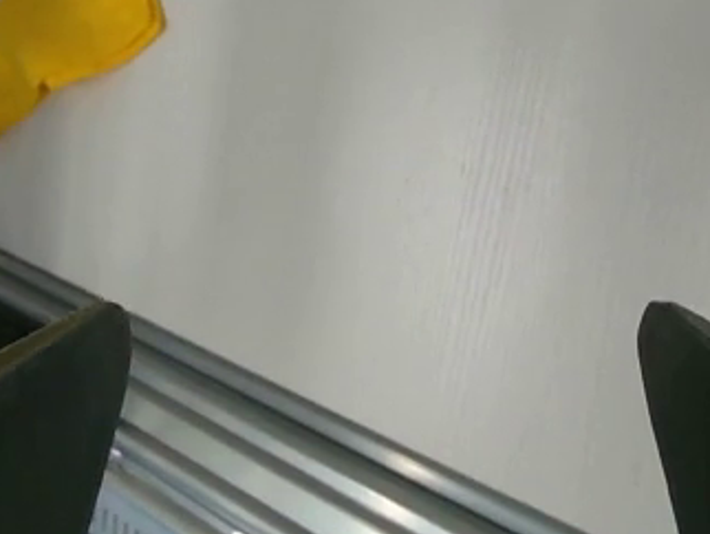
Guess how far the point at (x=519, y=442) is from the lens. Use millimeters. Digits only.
386
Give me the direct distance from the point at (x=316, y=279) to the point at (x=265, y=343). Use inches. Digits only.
2.1
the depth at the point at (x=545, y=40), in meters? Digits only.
0.355
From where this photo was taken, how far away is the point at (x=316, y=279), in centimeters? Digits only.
45.2
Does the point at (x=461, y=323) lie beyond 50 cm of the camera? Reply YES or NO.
NO.
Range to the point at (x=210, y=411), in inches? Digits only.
20.2
